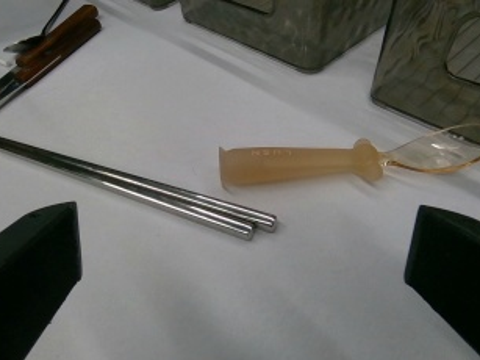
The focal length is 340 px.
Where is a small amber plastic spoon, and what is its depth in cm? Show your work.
Location: (447, 149)
Edge pixels: (357, 141), (361, 177)
Apparent span = sqrt((361 - 357)^2 + (177 - 141)^2) = 36 px
True span ≈ 1.9 cm
Depth = focal length * true span / apparent span = 340 * 1.9 / 36 = 17.9 cm
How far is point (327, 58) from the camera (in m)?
0.23
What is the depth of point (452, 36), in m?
0.15
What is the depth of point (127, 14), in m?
0.33
